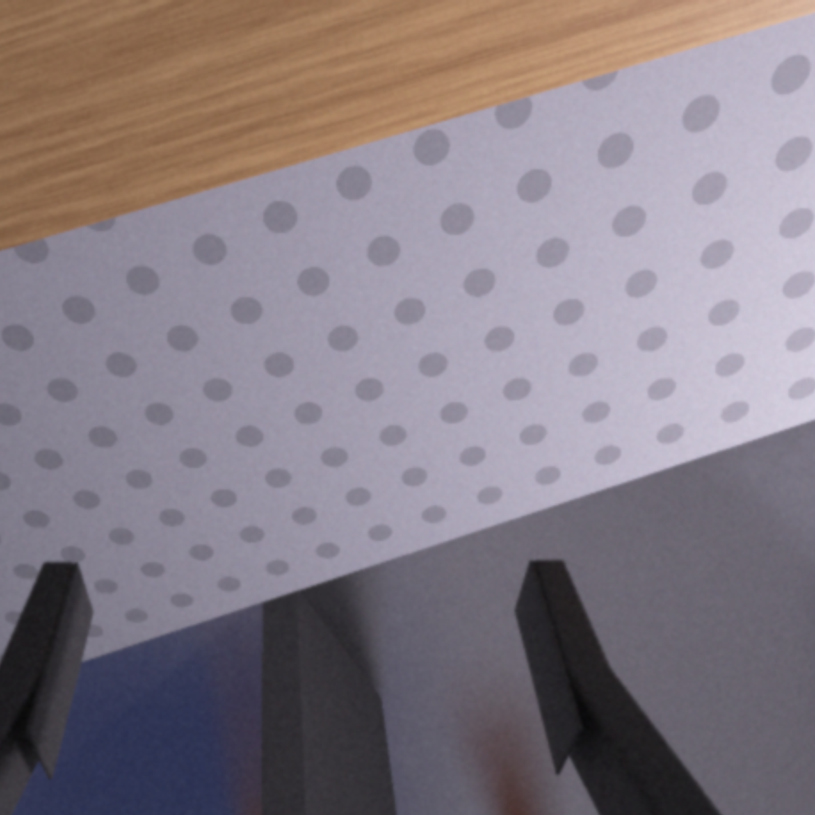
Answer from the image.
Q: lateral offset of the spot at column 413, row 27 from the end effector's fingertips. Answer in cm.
6.1 to the right
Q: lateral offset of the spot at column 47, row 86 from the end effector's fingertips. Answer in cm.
14.6 to the left
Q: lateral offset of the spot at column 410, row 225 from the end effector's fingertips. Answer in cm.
6.9 to the right
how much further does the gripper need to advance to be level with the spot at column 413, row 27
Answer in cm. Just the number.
37.4
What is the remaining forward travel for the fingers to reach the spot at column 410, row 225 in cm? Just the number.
37.4
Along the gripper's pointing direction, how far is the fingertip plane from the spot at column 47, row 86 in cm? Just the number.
36.5
